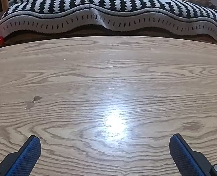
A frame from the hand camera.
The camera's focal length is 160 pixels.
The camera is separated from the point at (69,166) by 21.3 centimeters.
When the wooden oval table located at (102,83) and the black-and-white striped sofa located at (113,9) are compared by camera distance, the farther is the black-and-white striped sofa.
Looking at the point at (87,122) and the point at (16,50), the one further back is the point at (16,50).
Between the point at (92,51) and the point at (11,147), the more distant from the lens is the point at (92,51).
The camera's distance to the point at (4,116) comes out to 26.9 centimeters.
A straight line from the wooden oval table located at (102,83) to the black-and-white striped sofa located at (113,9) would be 67.9 centimeters long.
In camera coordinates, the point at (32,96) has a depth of 31.3 centimeters.
